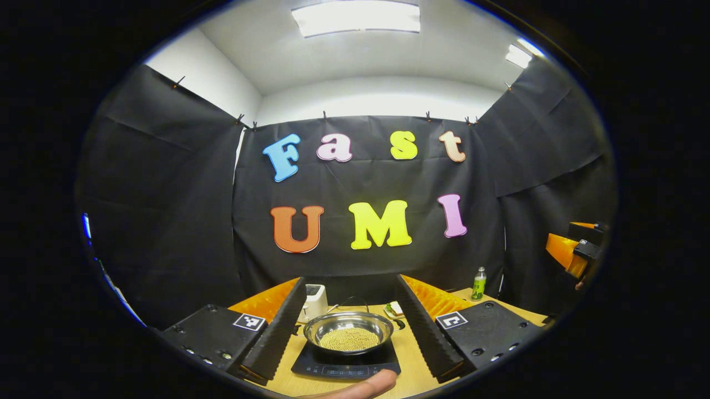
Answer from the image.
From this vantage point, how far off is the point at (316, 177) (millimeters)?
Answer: 1038 millimetres
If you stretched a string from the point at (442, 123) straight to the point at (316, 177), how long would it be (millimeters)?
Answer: 1106 millimetres
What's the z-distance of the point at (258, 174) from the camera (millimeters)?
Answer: 1013 millimetres
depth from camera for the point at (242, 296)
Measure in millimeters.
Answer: 740 millimetres
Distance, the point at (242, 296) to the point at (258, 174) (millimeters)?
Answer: 874 millimetres
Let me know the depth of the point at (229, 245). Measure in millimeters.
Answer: 813 millimetres
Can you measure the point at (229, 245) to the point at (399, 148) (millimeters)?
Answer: 1277 millimetres
